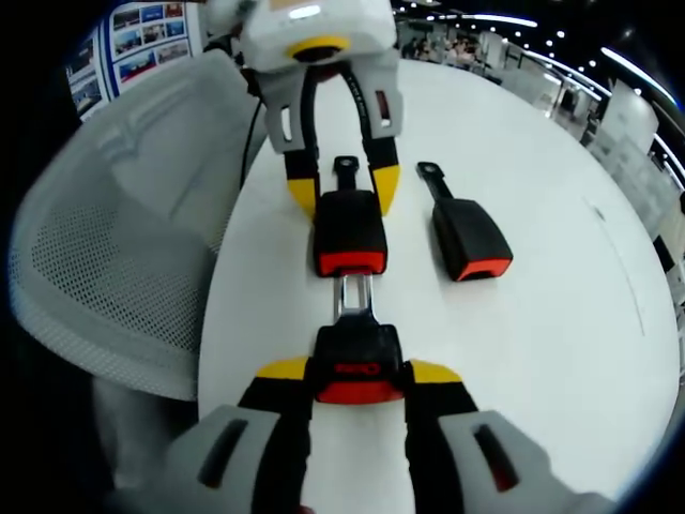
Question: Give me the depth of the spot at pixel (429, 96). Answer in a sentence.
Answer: The camera is separated from the spot at pixel (429, 96) by 444 millimetres.

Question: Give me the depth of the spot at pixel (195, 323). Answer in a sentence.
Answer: The camera is separated from the spot at pixel (195, 323) by 160 millimetres.

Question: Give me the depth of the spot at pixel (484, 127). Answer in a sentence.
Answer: The camera is separated from the spot at pixel (484, 127) by 350 millimetres.

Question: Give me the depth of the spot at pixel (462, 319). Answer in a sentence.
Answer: The camera is separated from the spot at pixel (462, 319) by 148 millimetres.

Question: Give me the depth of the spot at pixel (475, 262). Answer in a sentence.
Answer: The camera is separated from the spot at pixel (475, 262) by 139 millimetres.

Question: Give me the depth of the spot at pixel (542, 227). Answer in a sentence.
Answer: The camera is separated from the spot at pixel (542, 227) by 199 millimetres.

